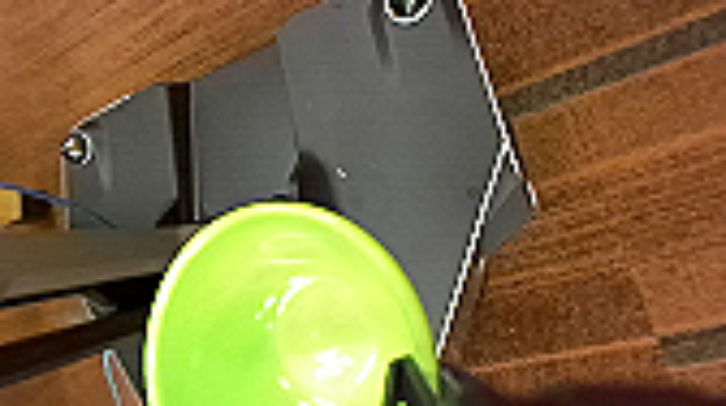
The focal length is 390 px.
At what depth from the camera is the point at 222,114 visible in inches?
21.92

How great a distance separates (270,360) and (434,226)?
264mm

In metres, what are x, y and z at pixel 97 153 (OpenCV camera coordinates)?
(-0.404, -0.076, 0.595)

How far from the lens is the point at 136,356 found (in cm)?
51.5

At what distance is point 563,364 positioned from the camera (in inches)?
25.14

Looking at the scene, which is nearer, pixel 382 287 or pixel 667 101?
pixel 382 287

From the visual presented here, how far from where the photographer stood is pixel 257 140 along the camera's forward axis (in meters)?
0.53

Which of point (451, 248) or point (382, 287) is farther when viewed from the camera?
point (451, 248)

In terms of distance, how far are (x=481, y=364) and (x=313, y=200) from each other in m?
0.45

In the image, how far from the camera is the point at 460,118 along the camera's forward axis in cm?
40.4

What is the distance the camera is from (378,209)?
42.5 cm

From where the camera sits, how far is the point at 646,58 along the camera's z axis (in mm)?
608

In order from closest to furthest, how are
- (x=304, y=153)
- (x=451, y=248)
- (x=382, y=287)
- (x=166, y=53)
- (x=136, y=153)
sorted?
(x=382, y=287) → (x=451, y=248) → (x=304, y=153) → (x=136, y=153) → (x=166, y=53)

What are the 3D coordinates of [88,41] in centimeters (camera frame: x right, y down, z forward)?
(-68.6, -40.8, 97.8)

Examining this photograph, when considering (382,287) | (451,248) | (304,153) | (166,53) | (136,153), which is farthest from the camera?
(166,53)

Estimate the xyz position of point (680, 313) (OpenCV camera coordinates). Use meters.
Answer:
(0.484, 0.168, 0.593)

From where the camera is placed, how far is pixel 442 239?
0.39 meters

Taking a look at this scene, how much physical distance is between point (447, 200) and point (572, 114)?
0.38m

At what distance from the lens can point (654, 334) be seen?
1.976 feet

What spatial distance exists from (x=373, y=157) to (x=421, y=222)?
0.09 meters

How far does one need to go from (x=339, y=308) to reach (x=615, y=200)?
2.014ft

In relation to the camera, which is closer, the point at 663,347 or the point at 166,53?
the point at 663,347

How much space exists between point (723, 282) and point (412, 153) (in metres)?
0.54
